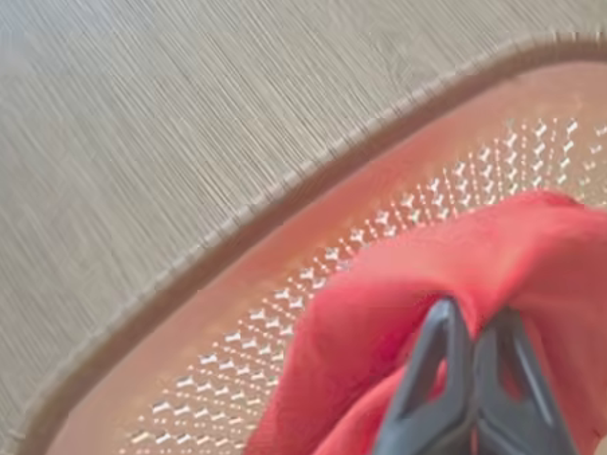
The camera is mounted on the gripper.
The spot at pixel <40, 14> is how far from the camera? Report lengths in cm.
Roughly 50.7 cm
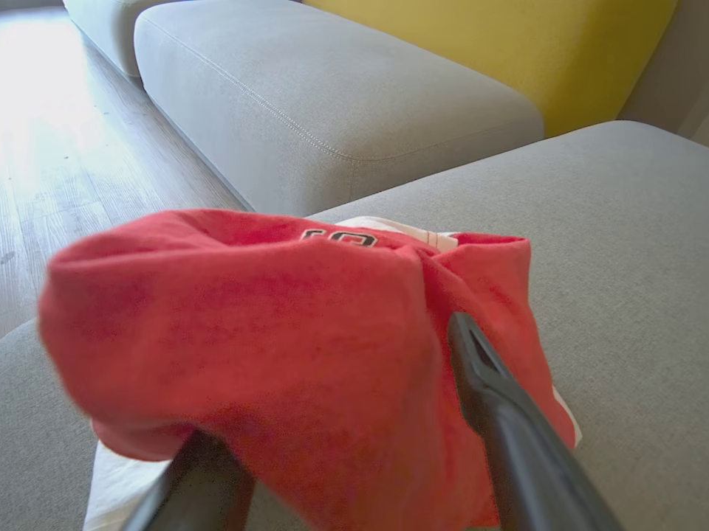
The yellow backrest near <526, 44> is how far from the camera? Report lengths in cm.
Roughly 75.5 cm
